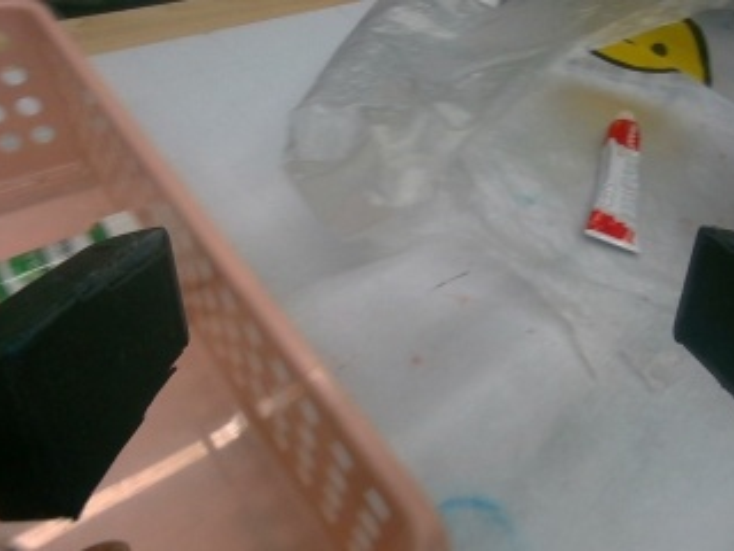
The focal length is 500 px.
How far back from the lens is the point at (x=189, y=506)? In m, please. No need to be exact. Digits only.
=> 0.18
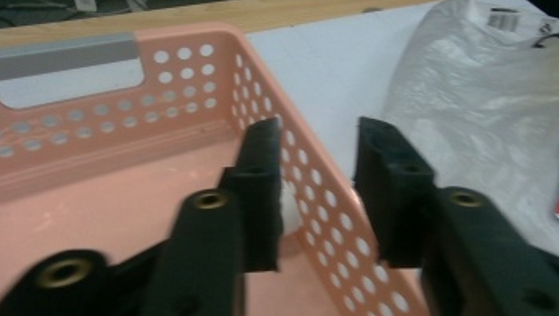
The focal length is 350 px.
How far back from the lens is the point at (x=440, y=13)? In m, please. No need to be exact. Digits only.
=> 0.42
